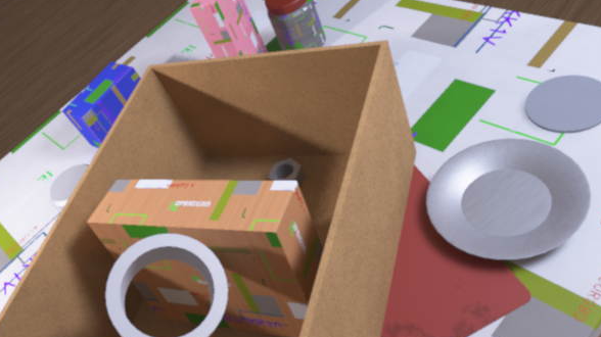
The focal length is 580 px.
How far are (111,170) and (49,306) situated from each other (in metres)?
0.163

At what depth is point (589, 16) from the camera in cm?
206.4

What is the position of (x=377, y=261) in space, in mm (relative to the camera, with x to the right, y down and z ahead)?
(74, 90, 555)

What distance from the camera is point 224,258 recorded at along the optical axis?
0.516 meters

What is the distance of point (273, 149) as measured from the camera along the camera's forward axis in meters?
0.766

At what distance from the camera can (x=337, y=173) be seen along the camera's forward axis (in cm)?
72.0

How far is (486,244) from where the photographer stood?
0.582m

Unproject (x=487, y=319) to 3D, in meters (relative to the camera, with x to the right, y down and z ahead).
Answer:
(0.174, 0.141, 0.544)

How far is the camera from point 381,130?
56.7 centimetres

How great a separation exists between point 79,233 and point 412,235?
0.355 metres

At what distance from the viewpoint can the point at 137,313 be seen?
67.5 centimetres

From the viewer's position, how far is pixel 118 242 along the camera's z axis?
55.5 cm

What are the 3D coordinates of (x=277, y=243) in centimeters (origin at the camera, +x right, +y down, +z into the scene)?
(-1.9, 6.2, 47.4)

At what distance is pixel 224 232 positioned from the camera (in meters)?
0.486
